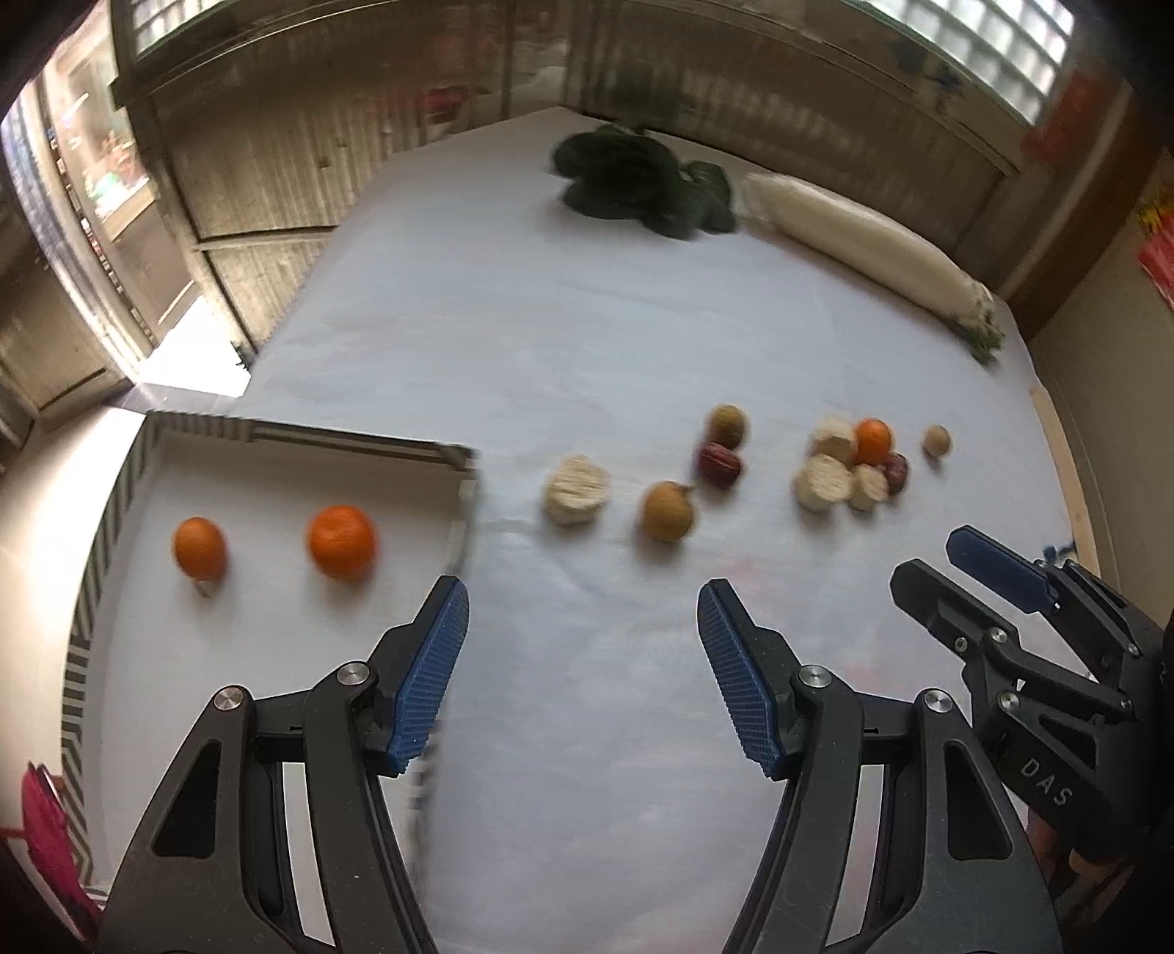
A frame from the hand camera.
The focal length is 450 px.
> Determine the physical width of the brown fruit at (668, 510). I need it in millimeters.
25 millimeters
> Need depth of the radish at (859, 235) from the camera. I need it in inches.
12.6 inches
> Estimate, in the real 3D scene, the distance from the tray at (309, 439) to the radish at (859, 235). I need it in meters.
0.465 meters
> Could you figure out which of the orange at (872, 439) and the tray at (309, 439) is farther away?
The orange
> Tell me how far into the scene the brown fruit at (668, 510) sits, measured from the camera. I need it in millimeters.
198 millimeters
